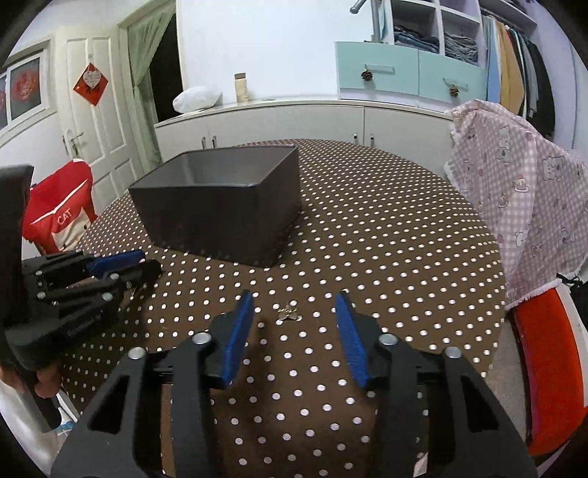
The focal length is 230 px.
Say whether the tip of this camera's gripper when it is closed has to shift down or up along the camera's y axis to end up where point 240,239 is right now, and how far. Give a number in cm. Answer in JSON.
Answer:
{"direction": "up", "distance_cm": 3.7}

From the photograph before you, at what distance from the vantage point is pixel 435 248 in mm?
172

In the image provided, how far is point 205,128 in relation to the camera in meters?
0.988

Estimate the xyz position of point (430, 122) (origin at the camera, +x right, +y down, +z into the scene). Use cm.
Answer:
(57.0, -48.7, 72.7)

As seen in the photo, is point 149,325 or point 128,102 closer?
point 149,325

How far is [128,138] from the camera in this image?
61.92 inches

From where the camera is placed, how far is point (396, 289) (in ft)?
0.478

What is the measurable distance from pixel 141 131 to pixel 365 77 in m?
2.114

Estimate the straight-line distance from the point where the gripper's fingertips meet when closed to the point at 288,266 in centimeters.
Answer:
4.6

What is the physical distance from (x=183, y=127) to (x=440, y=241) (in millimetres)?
1249

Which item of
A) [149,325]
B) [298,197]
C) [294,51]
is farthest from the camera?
[294,51]

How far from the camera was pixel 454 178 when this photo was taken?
2.595ft

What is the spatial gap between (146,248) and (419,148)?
3.304 ft

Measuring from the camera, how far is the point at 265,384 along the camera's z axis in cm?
10.3

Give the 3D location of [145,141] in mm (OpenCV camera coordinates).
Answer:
(-1518, -1012, 1809)

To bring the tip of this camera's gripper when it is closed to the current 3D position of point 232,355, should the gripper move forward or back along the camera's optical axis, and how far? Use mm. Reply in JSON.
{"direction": "back", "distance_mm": 58}

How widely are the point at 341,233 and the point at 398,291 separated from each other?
0.246 feet

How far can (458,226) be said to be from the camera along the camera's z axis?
0.190 metres

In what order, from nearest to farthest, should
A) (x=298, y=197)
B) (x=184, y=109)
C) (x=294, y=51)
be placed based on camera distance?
(x=298, y=197) → (x=294, y=51) → (x=184, y=109)

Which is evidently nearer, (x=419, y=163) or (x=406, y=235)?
(x=406, y=235)

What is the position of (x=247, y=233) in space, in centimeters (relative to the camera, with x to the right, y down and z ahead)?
(-3.1, -0.5, 15.2)

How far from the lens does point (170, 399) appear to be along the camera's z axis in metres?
0.091

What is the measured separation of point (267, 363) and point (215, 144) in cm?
114.4

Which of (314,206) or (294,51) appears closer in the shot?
(314,206)

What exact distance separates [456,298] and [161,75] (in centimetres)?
266.2

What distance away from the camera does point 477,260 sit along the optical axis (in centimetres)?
15.2

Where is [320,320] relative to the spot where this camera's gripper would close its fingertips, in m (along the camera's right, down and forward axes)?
(0.015, 0.013, 0.005)
